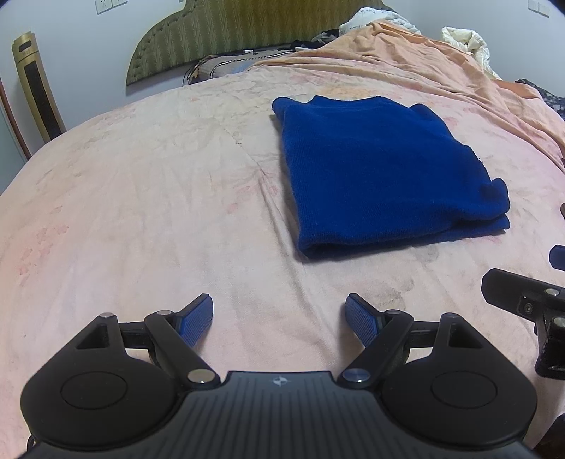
1. Which one is more distant from the lens: the surface at 271,73 or the surface at 230,218?
the surface at 271,73
2. The surface at 260,24 — depth? Roughly is fine.
about 1.17 m
3. what is distance between the surface at 271,73 and the surface at 189,121
Roughly is fine.
about 0.32 m
4. Give me the difference in range between the surface at 189,121 and the surface at 434,308, the first being farther. Roughly is fine.
about 0.25 m
5. Distance between the surface at 421,344 and the surface at 260,24 please
Roughly is fine.
about 1.67 m
